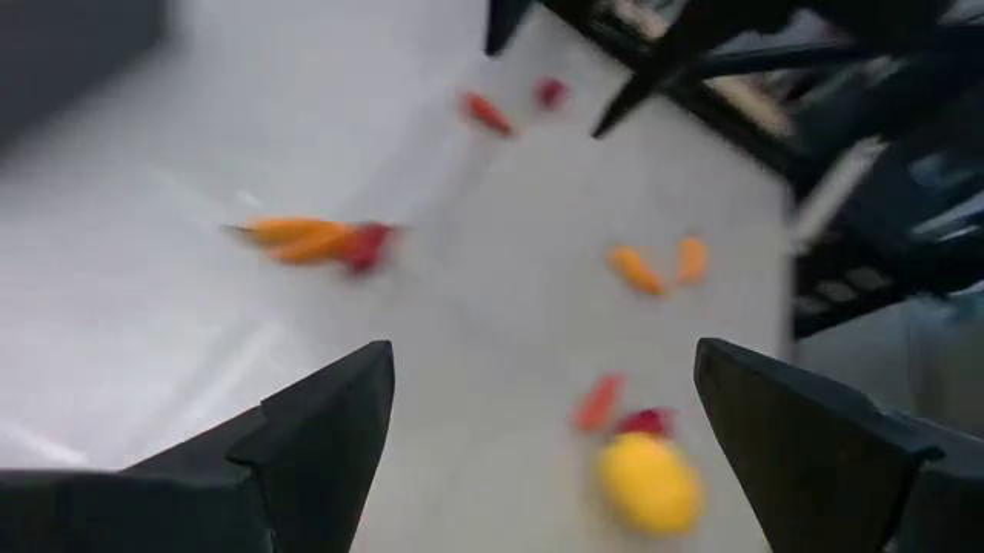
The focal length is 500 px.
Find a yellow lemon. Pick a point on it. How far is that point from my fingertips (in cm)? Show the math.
Where the fingertips would meet: at (542, 368), depth ≈ 11.0 cm
Yellow lemon: at (651, 483), depth ≈ 29.3 cm
Ahead = object depth − fingertip depth = 29.3 − 11.0 = 18.3 cm
Right of the fingertips ≈ 8.1 cm
Down from the fingertips ≈ 10.0 cm
Total distance = √(ahead² + right² + down²) = √(18.3² + 8.1² + 10.0²) = 22.4 cm
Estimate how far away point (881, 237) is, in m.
0.646
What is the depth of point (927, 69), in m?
0.498
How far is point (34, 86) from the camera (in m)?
0.257
